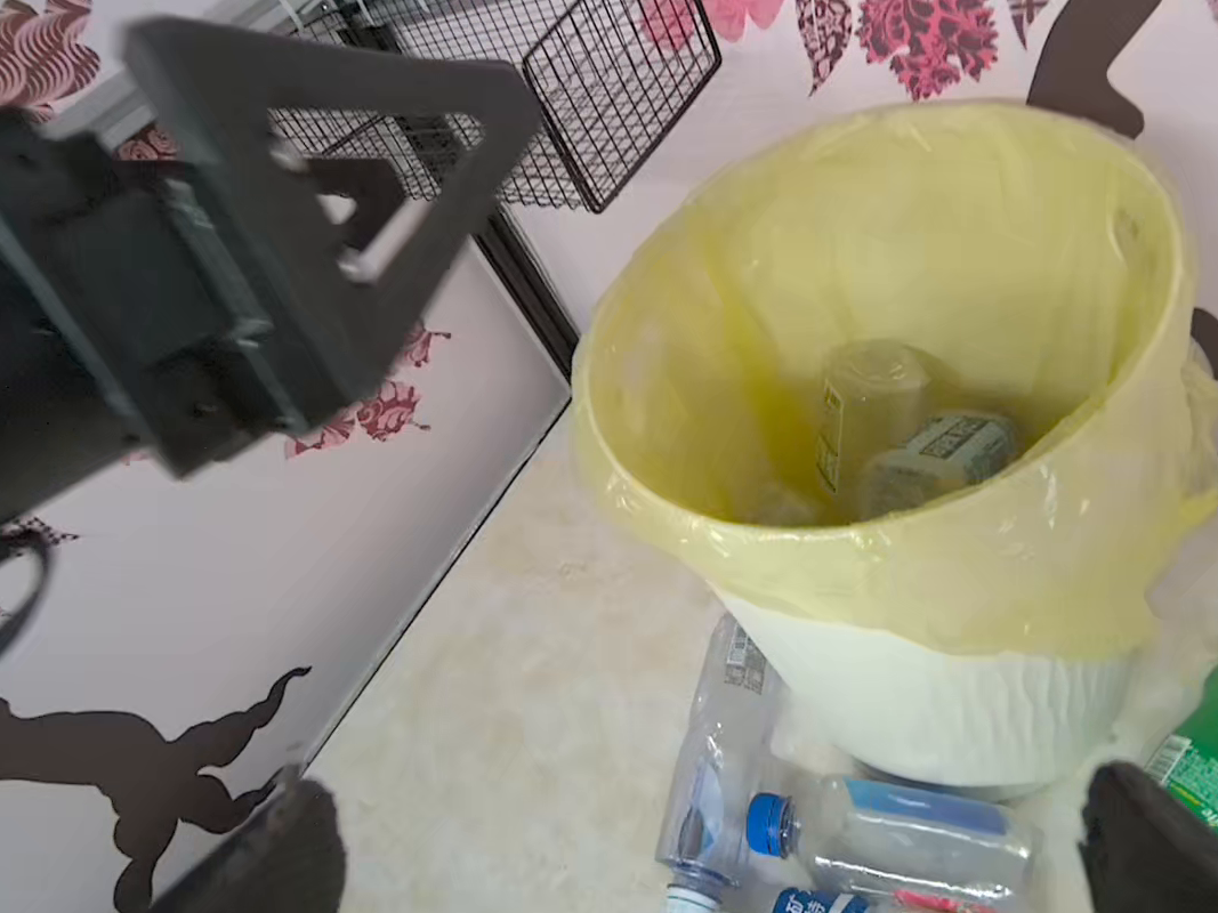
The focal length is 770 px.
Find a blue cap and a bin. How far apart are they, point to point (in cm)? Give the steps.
Blue cap: pixel (768, 808), depth ≈ 45.9 cm
Bin: pixel (974, 232), depth ≈ 43.9 cm
Difference across the image ≈ 34.0 cm
Depth difference = 45.9 - 43.9 = 2.0 cm
Straight-line distance = sqrt(difference across the image^2 + depth difference^2) = sqrt(34.0^2 + 2.0^2) = 34.1 cm
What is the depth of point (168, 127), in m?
0.126
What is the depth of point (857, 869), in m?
0.412
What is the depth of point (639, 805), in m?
0.531
